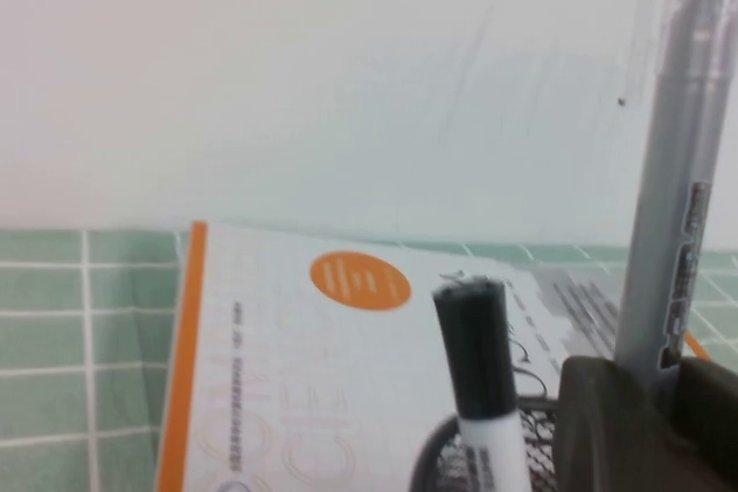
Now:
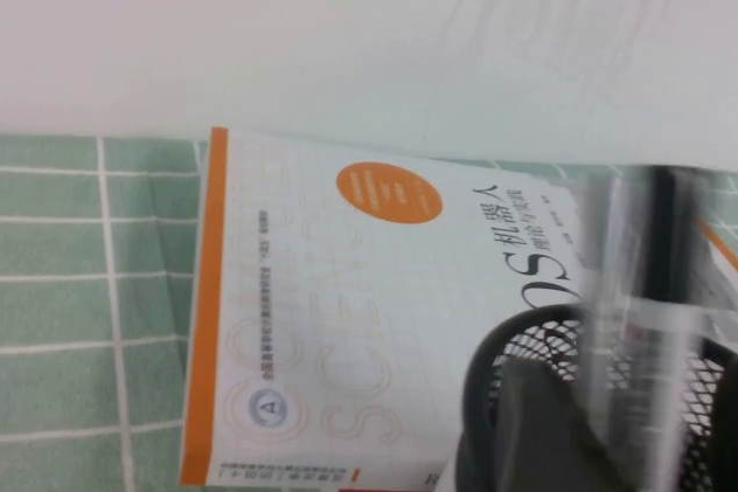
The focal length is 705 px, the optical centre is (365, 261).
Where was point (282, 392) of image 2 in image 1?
[248, 483]
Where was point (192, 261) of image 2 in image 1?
[167, 351]
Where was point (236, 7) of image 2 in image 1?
[215, 110]
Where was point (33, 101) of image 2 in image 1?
[20, 198]
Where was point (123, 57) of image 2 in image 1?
[108, 157]
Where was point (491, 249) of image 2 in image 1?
hidden
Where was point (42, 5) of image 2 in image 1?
[32, 111]
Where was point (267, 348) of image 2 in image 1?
[236, 440]
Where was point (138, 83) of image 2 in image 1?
[122, 180]
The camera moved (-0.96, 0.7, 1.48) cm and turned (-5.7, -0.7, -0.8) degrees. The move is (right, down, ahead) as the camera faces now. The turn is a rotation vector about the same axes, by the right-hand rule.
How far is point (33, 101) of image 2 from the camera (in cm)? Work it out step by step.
Match in image 1: (20, 198)
Lens distortion: small
Corrected for the turn = (20, 198) rotated by (5.7, 0.7, 0.8) degrees = (27, 122)
Parallax in y = 122 - 101 = 21 px
Pixels from centre = 122 - 261 = -139 px
Depth = (focal length * move down - pixels from centre * move ahead) / parallax = (705 * 0.7 - (-139) * 1.48) / 21 = (493.5 - (-205.72)) / 21 = 699.22 / 21 = 33.3 cm
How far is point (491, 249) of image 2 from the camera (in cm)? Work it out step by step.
Match in image 1: hidden, so can't triangulate
Depth ~ 30.7 cm
